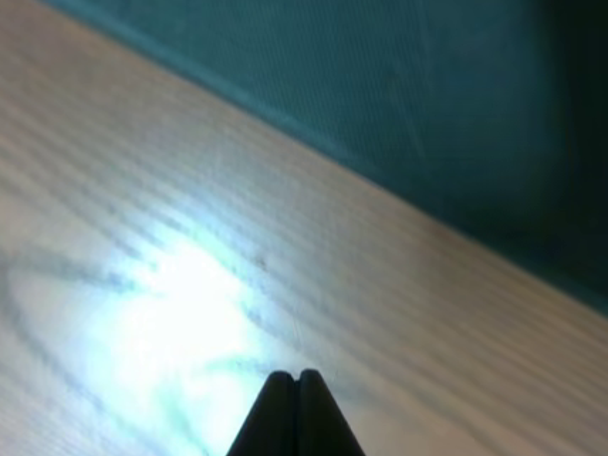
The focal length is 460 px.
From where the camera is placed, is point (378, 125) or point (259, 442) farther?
point (378, 125)

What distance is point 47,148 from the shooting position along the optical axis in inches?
7.84

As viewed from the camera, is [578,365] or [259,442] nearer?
[259,442]

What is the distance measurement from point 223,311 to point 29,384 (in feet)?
0.35

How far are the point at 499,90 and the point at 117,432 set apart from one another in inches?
8.92

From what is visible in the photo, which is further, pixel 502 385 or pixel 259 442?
pixel 502 385

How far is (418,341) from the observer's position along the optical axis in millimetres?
196

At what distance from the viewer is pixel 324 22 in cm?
18.1

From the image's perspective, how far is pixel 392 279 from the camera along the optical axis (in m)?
0.19

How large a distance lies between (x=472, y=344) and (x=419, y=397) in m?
0.03

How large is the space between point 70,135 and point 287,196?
0.324 feet

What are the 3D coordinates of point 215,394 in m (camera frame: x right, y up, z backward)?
(-0.041, -0.076, -0.208)

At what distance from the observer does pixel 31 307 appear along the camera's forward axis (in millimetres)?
211

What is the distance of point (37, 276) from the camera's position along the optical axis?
0.21 metres

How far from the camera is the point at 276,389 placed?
0.268ft

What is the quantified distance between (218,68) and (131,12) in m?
0.04

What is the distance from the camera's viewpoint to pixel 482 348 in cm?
19.4

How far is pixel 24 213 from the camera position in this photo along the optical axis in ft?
0.67

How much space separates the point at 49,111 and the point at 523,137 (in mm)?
197

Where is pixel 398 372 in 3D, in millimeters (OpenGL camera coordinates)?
(41, -63, -199)

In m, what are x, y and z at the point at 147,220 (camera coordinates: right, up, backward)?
(-0.069, 0.003, -0.200)
